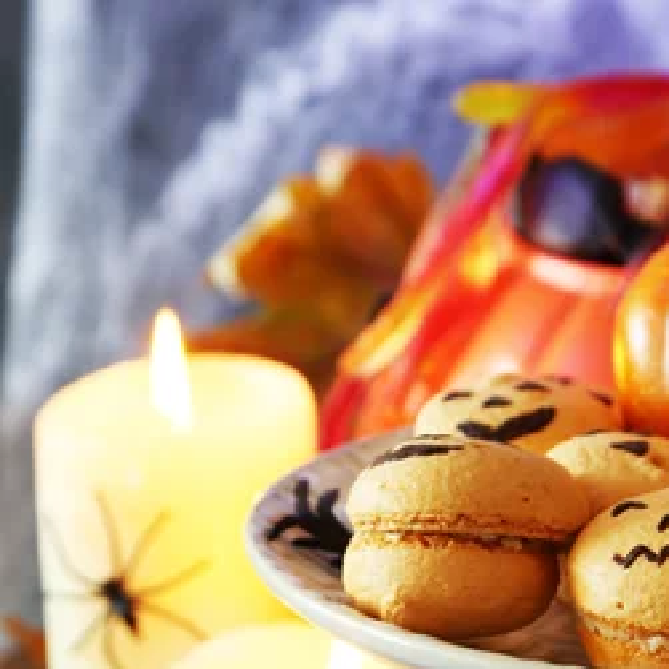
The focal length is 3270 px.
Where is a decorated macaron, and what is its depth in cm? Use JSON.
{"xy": [459, 537], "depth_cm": 56.4}
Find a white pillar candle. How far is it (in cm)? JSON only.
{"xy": [153, 529], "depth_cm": 76.7}
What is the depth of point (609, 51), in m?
1.02
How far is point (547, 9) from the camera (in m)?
1.02
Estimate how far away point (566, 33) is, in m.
1.02
